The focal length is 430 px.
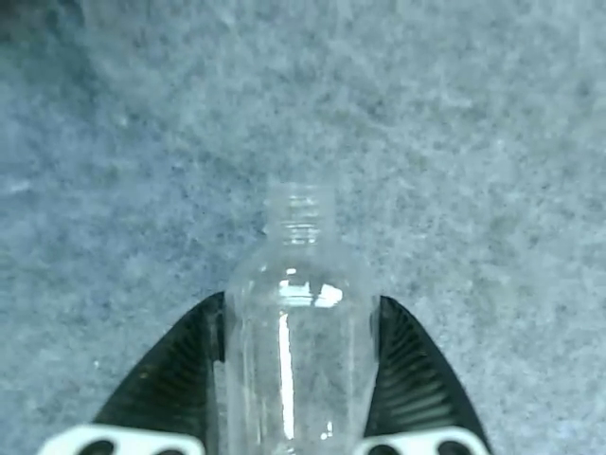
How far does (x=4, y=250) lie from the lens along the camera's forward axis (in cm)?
12.2
